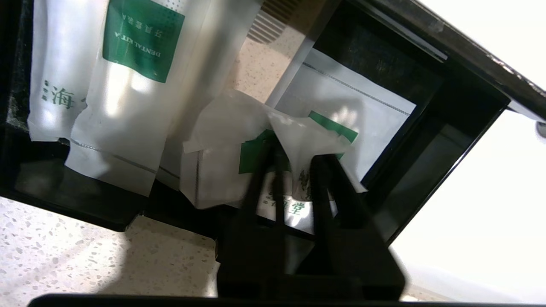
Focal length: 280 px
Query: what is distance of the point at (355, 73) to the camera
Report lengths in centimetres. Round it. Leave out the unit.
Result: 14
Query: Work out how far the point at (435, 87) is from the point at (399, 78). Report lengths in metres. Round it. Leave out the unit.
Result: 0.02
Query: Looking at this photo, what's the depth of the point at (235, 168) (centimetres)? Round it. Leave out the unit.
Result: 13
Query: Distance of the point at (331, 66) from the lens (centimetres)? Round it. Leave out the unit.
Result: 14
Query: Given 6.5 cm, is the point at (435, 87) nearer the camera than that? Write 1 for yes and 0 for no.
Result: 0
